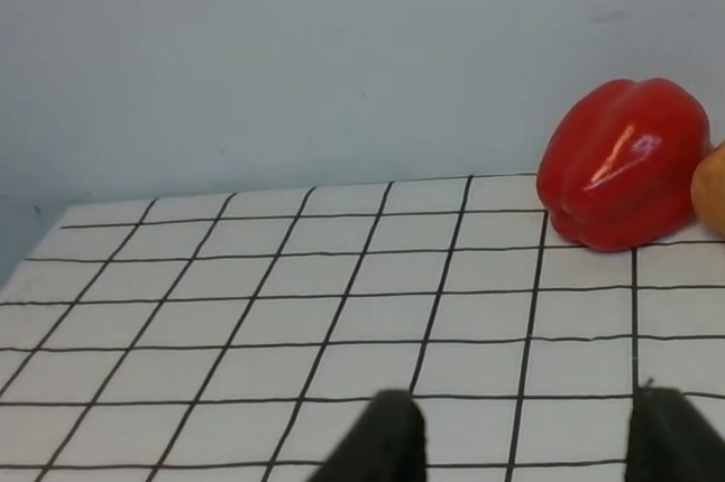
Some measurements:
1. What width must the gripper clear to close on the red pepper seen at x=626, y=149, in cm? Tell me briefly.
The real width of the red pepper seen at x=626, y=149 is roughly 7.0 cm.
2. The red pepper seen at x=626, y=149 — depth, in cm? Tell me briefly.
The red pepper seen at x=626, y=149 is at a depth of 47.5 cm.
